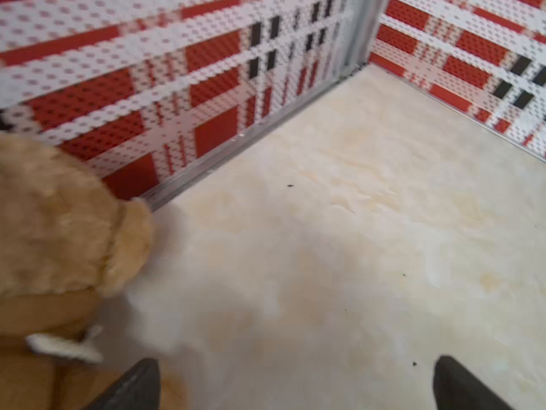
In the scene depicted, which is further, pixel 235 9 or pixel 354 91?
pixel 354 91

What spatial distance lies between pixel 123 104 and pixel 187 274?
0.14 metres

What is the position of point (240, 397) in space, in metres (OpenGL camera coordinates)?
(-0.019, -0.107, -0.170)

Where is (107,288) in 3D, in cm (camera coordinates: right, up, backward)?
(-8.9, -4.2, -16.0)

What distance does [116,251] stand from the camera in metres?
0.16

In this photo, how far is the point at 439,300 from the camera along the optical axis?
0.728 ft

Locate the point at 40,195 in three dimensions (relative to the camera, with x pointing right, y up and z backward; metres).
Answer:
(-0.107, 0.004, -0.139)

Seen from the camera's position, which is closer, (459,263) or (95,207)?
(95,207)

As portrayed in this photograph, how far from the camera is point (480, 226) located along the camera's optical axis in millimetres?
277

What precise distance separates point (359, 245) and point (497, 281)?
12.7 cm

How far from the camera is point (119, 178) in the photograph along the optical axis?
0.885ft

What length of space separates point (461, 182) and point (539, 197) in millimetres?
101

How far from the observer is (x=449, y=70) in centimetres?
43.4

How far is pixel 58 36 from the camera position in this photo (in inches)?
7.21

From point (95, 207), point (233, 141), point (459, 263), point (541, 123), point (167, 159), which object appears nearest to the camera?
point (95, 207)

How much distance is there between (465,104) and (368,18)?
0.20m

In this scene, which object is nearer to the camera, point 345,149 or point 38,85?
point 38,85

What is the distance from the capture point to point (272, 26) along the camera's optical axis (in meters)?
0.32

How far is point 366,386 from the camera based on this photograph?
17.9 centimetres

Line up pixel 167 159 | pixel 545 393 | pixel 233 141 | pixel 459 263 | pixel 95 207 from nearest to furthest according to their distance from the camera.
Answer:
pixel 95 207
pixel 545 393
pixel 459 263
pixel 167 159
pixel 233 141

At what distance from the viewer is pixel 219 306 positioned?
201 mm

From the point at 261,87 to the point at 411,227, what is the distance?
23.1cm

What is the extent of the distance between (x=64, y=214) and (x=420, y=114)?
41.9 centimetres
